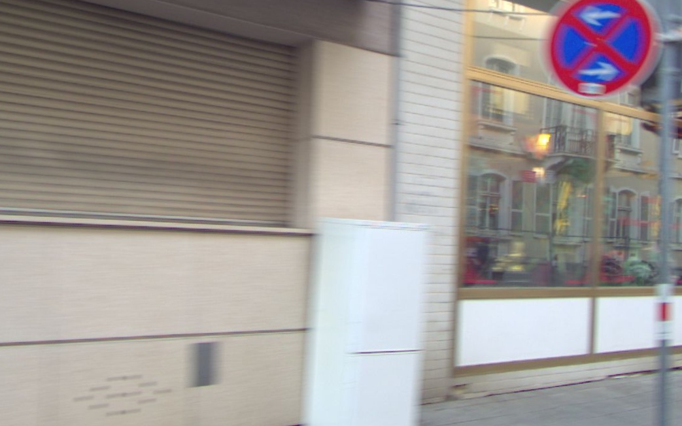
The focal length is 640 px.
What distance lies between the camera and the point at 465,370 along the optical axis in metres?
5.87

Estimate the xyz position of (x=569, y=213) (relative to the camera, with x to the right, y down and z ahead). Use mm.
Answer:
(2399, 17, 7247)

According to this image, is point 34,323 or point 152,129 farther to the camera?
point 152,129

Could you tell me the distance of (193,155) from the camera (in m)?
4.43

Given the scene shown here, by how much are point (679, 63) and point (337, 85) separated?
6.95 feet

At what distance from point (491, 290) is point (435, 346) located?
0.82 metres

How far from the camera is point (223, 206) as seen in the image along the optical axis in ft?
15.0

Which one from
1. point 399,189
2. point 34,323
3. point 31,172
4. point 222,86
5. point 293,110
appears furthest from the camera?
point 399,189

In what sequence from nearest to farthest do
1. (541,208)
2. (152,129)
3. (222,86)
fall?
(152,129) < (222,86) < (541,208)

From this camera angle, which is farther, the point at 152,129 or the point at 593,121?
the point at 593,121

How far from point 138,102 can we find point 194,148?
0.49 m

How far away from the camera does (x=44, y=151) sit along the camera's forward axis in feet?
12.5

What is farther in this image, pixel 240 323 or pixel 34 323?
pixel 240 323

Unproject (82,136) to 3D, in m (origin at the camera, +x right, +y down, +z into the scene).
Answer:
(-1.62, -0.47, 3.91)

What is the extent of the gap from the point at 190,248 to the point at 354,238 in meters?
1.06

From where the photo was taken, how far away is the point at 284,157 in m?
4.90

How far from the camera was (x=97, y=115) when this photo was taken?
3.99 m

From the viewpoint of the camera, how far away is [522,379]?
636cm

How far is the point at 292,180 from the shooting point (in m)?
4.89

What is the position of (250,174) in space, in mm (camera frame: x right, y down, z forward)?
(-669, -273, 4718)

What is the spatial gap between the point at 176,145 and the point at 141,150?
0.85 feet

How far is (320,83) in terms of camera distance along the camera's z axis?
4.76 meters

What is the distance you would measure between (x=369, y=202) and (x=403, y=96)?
1008mm
